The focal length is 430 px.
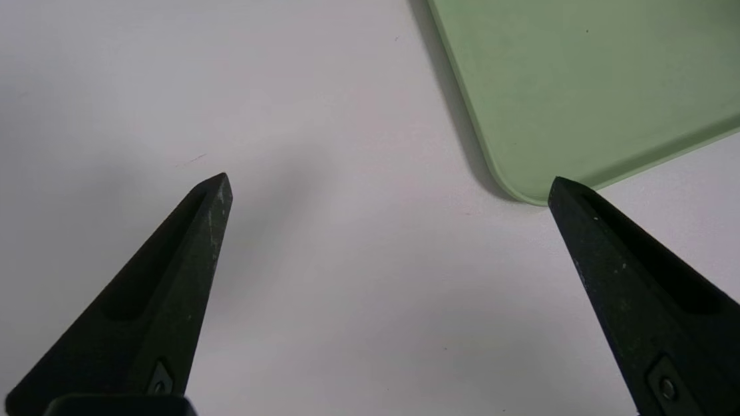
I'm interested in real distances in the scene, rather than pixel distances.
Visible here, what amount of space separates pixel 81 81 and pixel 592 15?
28.5 centimetres

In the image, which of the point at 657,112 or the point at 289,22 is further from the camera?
the point at 657,112

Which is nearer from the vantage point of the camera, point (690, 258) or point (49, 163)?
point (49, 163)

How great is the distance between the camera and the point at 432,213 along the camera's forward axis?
242 millimetres

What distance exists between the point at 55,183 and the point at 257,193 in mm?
102

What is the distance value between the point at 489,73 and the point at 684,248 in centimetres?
16.2

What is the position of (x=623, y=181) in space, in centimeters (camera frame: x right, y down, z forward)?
(15.1, -1.6, 25.9)

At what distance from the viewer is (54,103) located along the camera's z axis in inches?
8.31

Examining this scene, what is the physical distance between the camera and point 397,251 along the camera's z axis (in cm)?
23.9

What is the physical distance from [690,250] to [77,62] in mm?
364

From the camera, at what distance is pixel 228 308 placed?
22.6 cm

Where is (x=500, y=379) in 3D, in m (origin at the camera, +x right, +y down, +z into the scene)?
(0.075, 0.098, 0.249)

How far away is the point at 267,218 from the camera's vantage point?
0.749 ft

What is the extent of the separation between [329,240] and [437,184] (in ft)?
0.22

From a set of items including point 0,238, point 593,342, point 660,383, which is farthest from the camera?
point 593,342

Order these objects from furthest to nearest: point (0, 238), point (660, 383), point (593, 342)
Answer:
point (593, 342), point (0, 238), point (660, 383)

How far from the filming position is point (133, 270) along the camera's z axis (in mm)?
83

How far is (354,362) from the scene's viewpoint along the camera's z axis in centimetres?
23.6

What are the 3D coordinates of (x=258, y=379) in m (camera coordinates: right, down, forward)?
(-0.060, 0.092, 0.229)

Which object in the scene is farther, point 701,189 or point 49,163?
point 701,189

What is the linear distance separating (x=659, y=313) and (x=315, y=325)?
17.9cm

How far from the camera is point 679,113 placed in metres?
0.26

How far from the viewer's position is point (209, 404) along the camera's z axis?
225mm
